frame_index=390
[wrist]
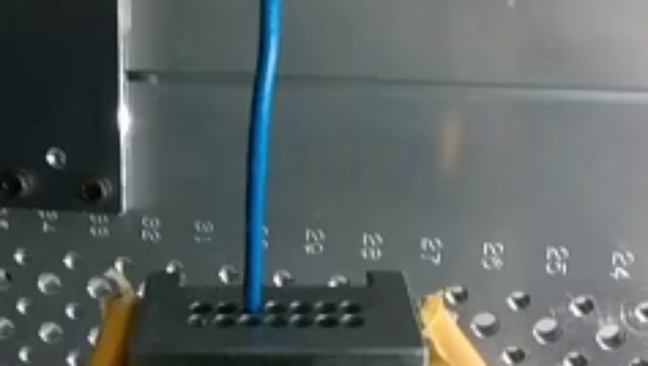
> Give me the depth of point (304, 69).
It's 10.8 inches away.
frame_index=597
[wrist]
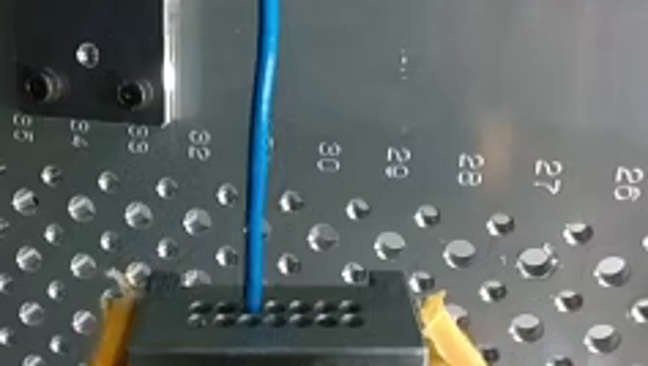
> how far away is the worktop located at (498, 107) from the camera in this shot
Around 8.9 inches.
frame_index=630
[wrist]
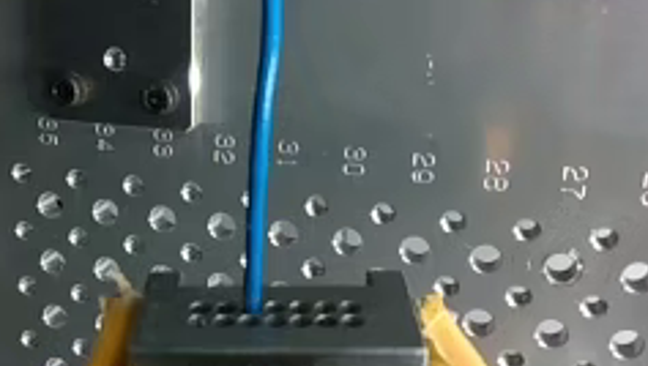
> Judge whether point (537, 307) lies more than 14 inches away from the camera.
No.
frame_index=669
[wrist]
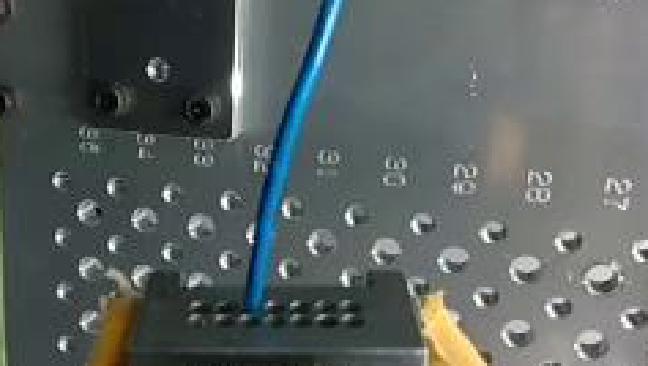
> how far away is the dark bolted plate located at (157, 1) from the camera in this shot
I'd estimate 9.6 inches.
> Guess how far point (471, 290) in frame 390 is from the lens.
I'd estimate 11.1 inches.
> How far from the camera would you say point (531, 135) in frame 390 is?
Maybe 10.6 inches.
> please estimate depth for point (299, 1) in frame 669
Point (299, 1) in frame 669 sits about 9.4 inches away.
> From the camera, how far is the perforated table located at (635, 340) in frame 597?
I'd estimate 9.2 inches.
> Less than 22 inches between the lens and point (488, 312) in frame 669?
Yes.
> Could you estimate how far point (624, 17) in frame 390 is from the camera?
I'd estimate 10.2 inches.
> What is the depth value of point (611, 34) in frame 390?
The camera is 10.2 inches from point (611, 34) in frame 390.
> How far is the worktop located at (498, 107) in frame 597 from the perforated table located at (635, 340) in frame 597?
It comes to 3.0 inches.
